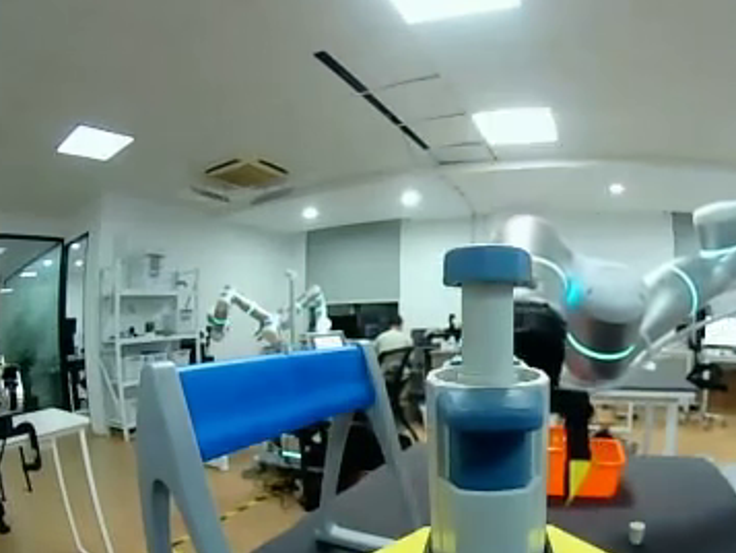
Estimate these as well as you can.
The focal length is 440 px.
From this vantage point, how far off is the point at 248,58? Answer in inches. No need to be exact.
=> Approx. 93 inches.
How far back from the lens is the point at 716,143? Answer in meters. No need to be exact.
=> Approx. 2.75 meters.
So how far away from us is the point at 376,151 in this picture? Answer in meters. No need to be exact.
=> Approx. 3.99 meters.
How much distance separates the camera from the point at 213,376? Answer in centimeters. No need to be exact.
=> Approx. 31 centimeters.
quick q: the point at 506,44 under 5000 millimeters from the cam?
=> Yes.
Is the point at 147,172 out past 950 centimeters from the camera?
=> No.
